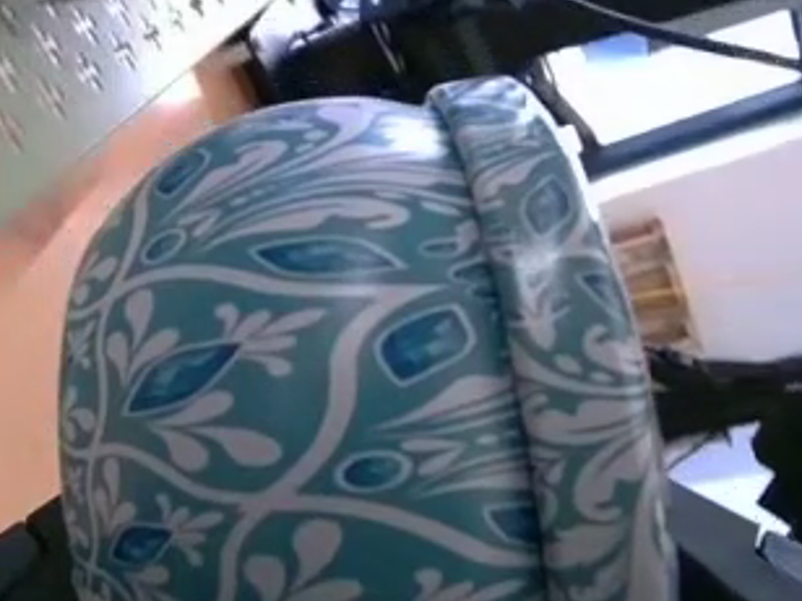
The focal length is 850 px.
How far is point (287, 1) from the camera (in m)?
0.613
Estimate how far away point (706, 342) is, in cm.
317.3
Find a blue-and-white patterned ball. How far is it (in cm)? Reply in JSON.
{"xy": [342, 433], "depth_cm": 5.5}
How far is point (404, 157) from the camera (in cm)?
6.6
